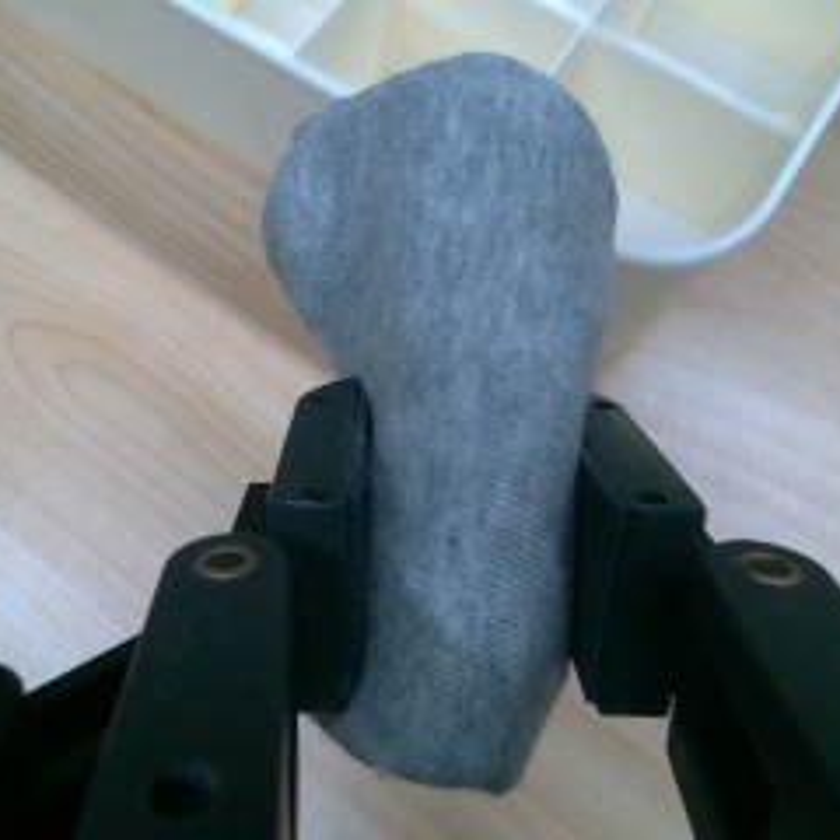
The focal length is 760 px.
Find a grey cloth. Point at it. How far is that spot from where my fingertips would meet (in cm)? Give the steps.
Where the fingertips would meet: pixel (450, 464), depth ≈ 11.2 cm
Grey cloth: pixel (439, 201), depth ≈ 7.8 cm
Ahead = object depth − fingertip depth = 7.8 − 11.2 = -3.4 cm
Right of the fingertips ≈ -0.4 cm
Down from the fingertips ≈ -2.9 cm
Straight-line distance = √(ahead² + right² + down²) = √((-3.4)² + (-0.4)² + (-2.9)²) = 4.5 cm
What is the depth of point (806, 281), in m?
0.22
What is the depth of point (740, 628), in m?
0.06
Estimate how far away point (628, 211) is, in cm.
22.8
